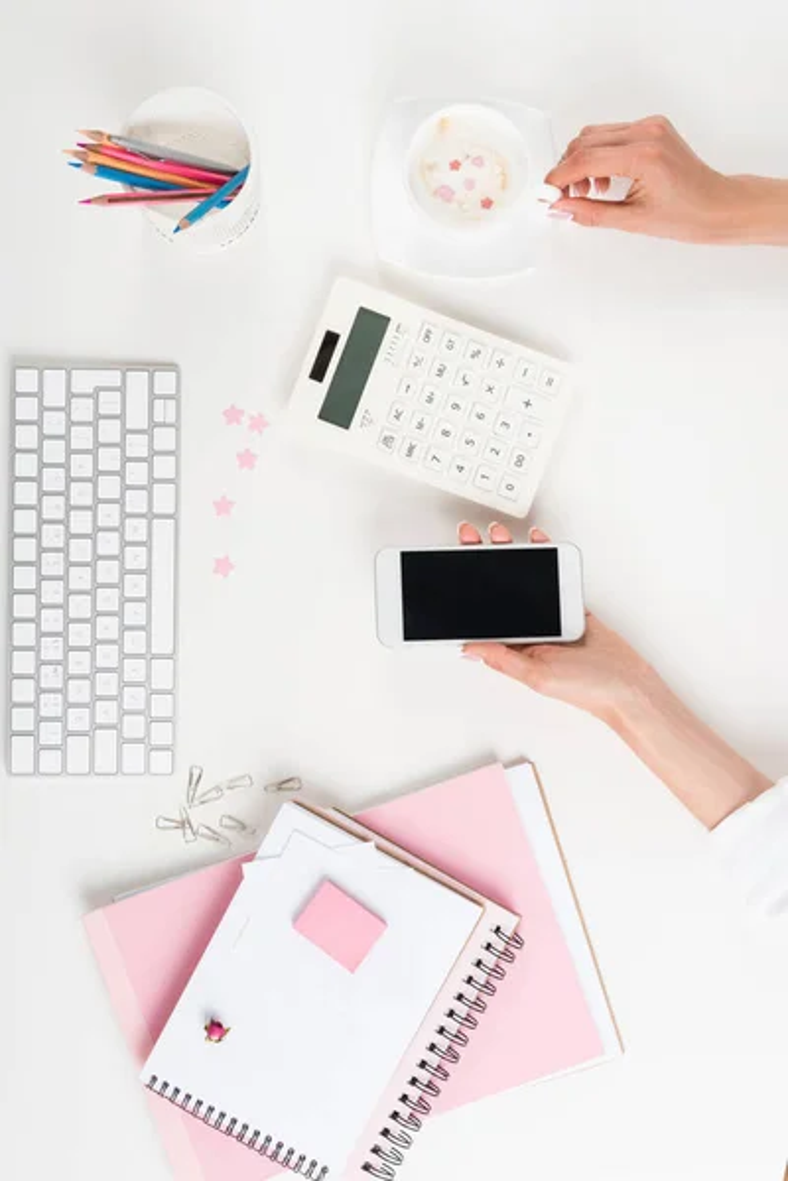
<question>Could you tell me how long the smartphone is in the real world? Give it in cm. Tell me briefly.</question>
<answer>Looks like 13.2 centimeters.</answer>
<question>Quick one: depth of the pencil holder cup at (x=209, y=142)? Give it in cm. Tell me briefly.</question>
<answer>It's 107.4 centimeters away.</answer>
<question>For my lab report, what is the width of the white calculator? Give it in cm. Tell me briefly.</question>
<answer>10.6 centimeters or so.</answer>
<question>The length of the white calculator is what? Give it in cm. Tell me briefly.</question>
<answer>It measures roughly 17.2 centimeters.</answer>
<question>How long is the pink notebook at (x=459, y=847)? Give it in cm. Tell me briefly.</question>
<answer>31.6 centimeters end to end.</answer>
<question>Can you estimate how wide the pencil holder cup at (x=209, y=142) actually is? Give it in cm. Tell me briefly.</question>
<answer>Roughly 7.5 centimeters.</answer>
